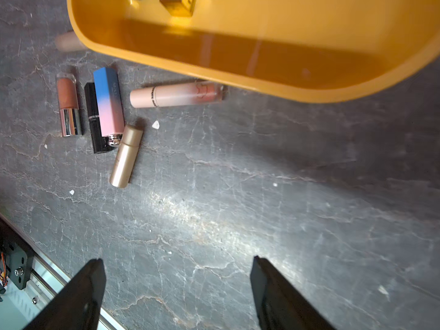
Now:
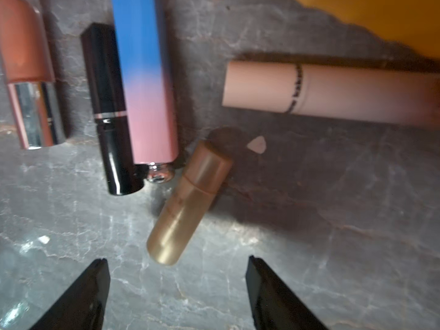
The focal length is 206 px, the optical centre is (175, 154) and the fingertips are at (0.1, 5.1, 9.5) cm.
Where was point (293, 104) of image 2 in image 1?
[153, 101]
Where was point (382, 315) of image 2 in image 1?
[228, 214]
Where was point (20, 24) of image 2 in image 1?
[66, 87]
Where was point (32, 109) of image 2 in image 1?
[68, 119]
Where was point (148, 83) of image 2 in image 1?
[105, 101]
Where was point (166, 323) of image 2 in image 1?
[127, 238]
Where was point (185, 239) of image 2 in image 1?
[127, 174]
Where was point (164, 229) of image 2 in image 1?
[116, 168]
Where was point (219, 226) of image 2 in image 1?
[145, 171]
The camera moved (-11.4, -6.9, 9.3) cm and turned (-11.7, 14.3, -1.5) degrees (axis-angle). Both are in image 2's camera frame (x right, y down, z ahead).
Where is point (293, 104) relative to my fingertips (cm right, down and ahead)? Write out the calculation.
Match in image 1: (153, 101)
Lens distortion: small
Without the rotation = (153, 101) rotated by (11.7, -14.3, 1.5) degrees = (96, 46)
Parallax in x = 96 - 293 = -197 px
Pixels from centre = 96 - 175 = -79 px
Depth = (focal length · move right - pixels from centre · move ahead) / parallax = (206 · (-11.4) - (-79) · 9.3) / (-197) = (-2348.4 - (-734.7)) / (-197) = -1613.7 / (-197) = 8.2 cm
Right of the camera = (x - centre x) · depth / focal length = (293 - 175) · 8.2 / 206 = 4.7 cm
Down from the camera = (y - centre y) · depth / focal length = (104 - 154) · 8.2 / 206 = -2.0 cm
Offset = (right, down, depth) - fingertips = (4.7, -2.0, 8.2) - (0.1, 5.1, 9.5) = (4.6, -7.1, -1.3) cm
Is that point where the fingertips would close? no
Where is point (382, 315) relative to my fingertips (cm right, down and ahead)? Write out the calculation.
Match in image 1: (228, 214)
Lens distortion: small
Without the rotation = (228, 214) rotated by (11.7, -14.3, 1.5) degrees = (173, 170)
Parallax in x = 173 - 382 = -209 px
Pixels from centre = 173 - 175 = -2 px
Depth = (focal length · move right - pixels from centre · move ahead) / parallax = (206 · (-11.4) - (-2) · 9.3) / (-209) = (-2348.4 - (-18.6)) / (-209) = -2329.8 / (-209) = 11.1 cm
Right of the camera ≈ 11.2 cm
Down from the camera ≈ 8.1 cm
Offset = (right, down, depth) - fingertips = (11.2, 8.1, 11.1) - (0.1, 5.1, 9.5) = (11.1, 3.0, 1.6) cm
Is that point where the fingertips would close? no
